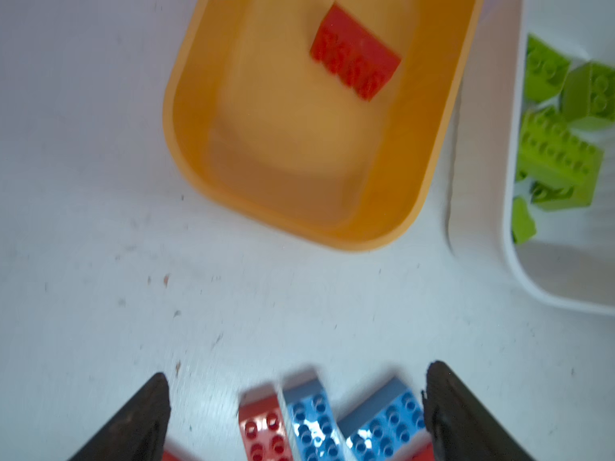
- From the tips of the fingers, how far is it to the yellow-orange container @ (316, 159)?
- around 0.173 meters
- In image terms, is the red lego @ (356, 57) left of the end effector?
- no
- How far does the hand need to go straight ahead to be even with the red lego @ (356, 57)?
- around 0.173 meters
- how far do the fingers have to go forward to get to the lime green brick @ (588, 101)
- around 0.194 meters
- The lime green brick @ (588, 101), left of the hand or right of it?
- right
